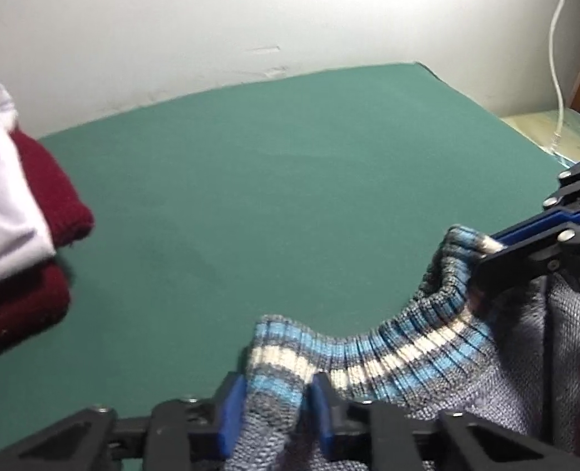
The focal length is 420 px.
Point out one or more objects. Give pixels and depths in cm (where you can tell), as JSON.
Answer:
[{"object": "grey knit sweater", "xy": [459, 389], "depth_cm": 15.9}, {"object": "white cable", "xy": [551, 50]}, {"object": "green table", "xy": [275, 189], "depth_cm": 28.3}]

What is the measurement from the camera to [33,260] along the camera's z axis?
16.0 centimetres

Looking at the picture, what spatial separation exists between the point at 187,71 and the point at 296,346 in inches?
12.37

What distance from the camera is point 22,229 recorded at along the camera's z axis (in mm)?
156

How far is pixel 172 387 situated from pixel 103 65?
290mm

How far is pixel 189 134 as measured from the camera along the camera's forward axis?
329mm

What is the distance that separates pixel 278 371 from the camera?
0.154m

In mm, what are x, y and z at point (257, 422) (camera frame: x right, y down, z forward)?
(-12, 67, 139)

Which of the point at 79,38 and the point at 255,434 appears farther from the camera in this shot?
the point at 79,38

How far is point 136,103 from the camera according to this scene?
365 millimetres

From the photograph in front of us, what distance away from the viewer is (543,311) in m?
0.165

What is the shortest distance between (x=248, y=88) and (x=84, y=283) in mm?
280

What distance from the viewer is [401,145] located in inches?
13.98

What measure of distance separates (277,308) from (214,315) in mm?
32

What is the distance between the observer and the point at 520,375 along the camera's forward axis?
0.523 ft

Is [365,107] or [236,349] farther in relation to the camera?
[365,107]

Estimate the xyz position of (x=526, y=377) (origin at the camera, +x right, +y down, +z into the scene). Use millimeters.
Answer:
(107, 61, 158)

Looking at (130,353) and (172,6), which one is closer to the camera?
(130,353)
